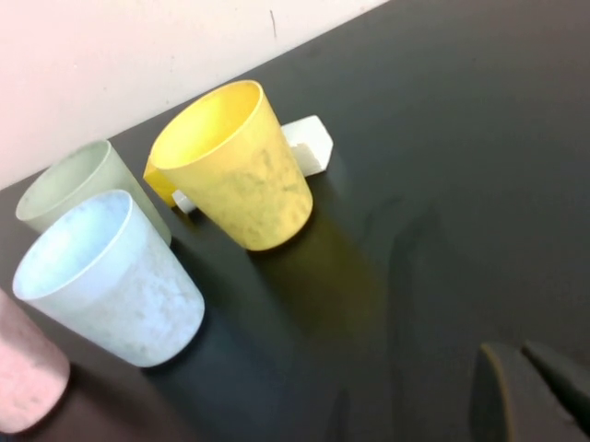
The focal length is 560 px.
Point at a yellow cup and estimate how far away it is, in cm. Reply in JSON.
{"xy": [224, 152], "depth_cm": 30.0}
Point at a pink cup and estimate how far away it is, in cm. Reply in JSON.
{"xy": [33, 366], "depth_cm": 33.8}
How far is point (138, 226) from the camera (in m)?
0.30
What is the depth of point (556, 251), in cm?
24.3
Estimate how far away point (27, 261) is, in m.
0.32
